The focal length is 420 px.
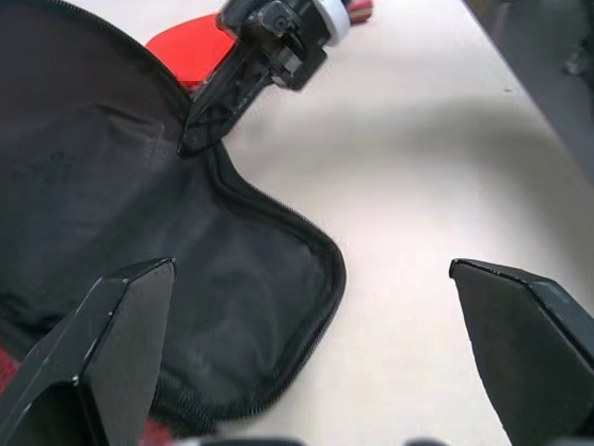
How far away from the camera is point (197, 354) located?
190 mm

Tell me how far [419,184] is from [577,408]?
0.23 meters

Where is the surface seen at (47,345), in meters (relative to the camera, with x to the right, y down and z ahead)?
(-0.038, 0.019, 0.062)

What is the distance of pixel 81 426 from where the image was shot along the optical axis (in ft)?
0.19

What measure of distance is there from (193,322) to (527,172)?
0.24 metres

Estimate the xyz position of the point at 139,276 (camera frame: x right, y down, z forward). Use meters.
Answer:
(-0.031, 0.010, 0.080)

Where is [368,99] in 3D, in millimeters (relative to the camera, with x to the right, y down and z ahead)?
(59, -103, 357)

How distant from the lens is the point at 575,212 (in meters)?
0.26

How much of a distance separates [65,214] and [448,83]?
32.3 centimetres

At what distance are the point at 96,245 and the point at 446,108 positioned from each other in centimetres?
28.1

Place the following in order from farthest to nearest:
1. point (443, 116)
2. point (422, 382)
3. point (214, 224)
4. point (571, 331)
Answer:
point (443, 116) → point (214, 224) → point (422, 382) → point (571, 331)

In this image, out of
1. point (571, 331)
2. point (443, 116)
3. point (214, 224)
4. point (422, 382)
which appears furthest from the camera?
point (443, 116)

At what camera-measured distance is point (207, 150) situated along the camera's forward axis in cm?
27.8

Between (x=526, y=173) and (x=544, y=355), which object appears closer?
(x=544, y=355)

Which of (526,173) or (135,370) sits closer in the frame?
(135,370)

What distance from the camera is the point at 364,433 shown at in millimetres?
170

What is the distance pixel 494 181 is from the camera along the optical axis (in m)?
0.28

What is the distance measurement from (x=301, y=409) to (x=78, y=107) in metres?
0.22

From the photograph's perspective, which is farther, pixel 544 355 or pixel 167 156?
pixel 167 156

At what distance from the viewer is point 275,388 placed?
17.9 cm

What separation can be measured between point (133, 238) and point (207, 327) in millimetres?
73

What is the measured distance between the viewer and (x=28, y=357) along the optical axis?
60mm

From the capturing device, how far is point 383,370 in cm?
18.9
